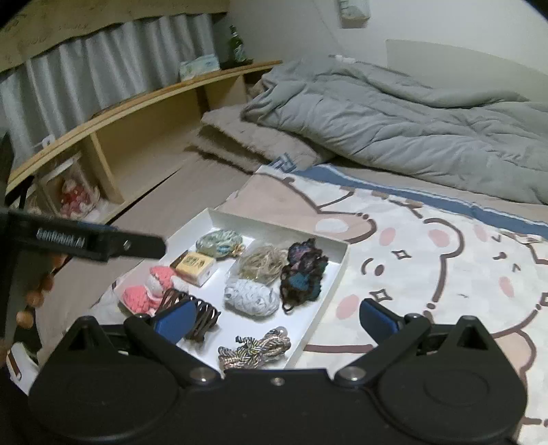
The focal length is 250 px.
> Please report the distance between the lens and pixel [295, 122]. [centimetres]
Close to 68.8 cm.
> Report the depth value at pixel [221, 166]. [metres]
Around 0.826 m.
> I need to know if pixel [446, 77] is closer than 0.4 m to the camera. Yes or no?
No
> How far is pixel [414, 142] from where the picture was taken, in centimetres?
Roughly 60.4 cm.
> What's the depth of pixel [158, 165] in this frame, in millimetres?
Pixel [158, 165] sits about 882 mm away.
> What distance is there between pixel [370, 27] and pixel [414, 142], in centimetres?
Estimated: 71.7 cm.
